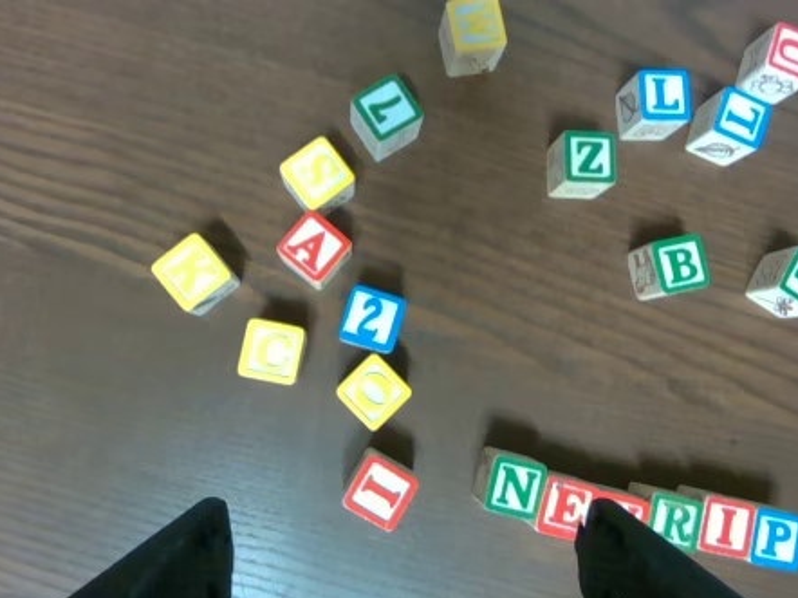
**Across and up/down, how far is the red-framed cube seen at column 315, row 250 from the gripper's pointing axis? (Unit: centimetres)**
left 4.5 centimetres; down 2.8 centimetres

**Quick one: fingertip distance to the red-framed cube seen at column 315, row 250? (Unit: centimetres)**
around 23.0 centimetres

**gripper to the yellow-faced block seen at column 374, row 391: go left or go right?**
left

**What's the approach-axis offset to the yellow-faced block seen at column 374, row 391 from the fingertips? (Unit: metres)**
around 0.190 metres

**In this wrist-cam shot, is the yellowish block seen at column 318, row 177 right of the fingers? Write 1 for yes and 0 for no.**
0

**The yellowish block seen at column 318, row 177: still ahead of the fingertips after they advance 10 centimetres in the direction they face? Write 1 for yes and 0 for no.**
1

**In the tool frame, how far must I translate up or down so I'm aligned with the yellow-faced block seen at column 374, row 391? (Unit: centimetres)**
down 9.3 centimetres

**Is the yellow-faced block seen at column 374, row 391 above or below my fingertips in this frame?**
above

